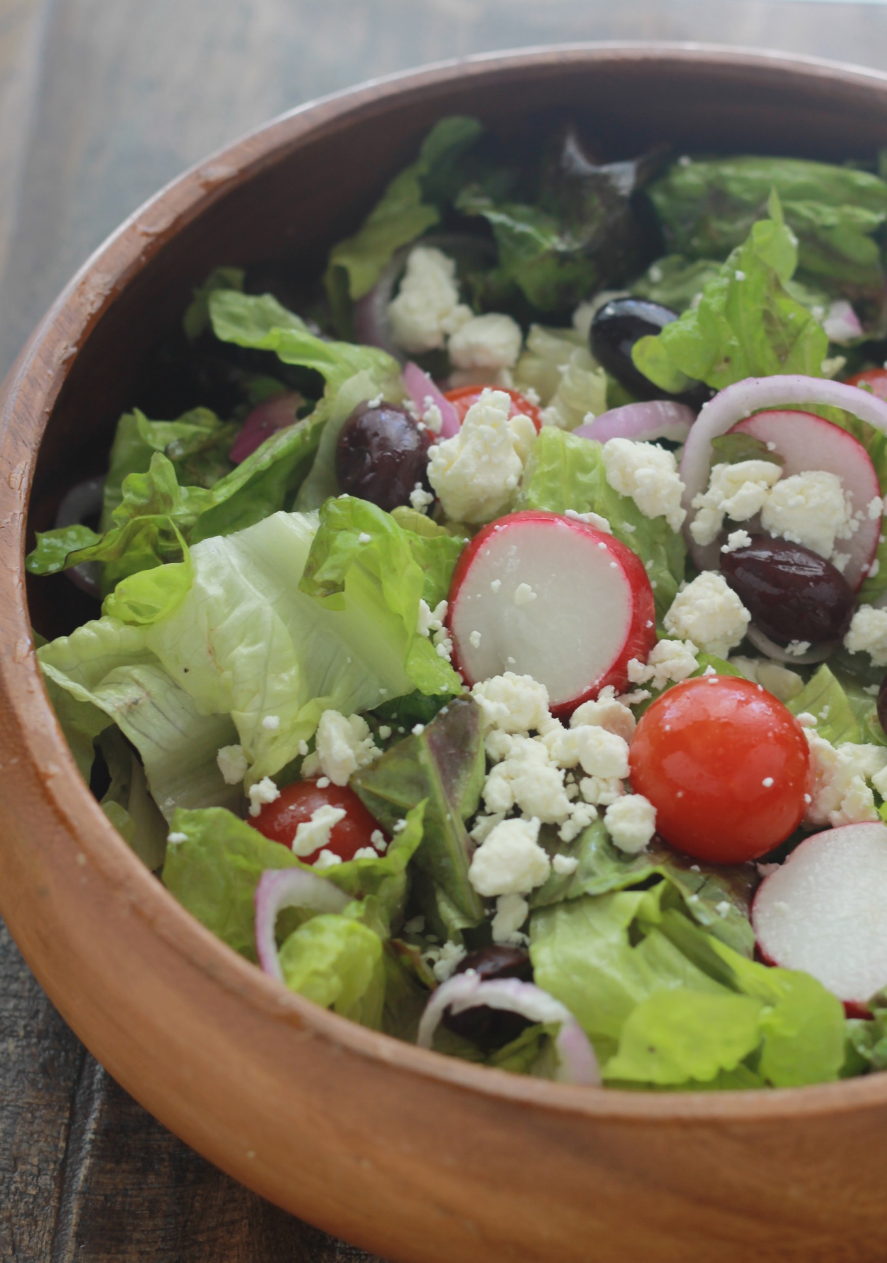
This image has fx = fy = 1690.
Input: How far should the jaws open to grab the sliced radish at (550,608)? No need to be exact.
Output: 3 cm
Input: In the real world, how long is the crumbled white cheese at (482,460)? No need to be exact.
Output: 2 cm
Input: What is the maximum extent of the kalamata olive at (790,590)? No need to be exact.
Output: 2 cm
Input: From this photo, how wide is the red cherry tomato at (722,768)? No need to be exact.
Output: 3 cm
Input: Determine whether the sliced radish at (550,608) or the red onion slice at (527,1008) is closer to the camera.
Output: the red onion slice
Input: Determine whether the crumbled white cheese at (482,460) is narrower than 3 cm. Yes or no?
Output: yes
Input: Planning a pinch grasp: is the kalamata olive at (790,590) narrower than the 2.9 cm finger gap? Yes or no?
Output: yes
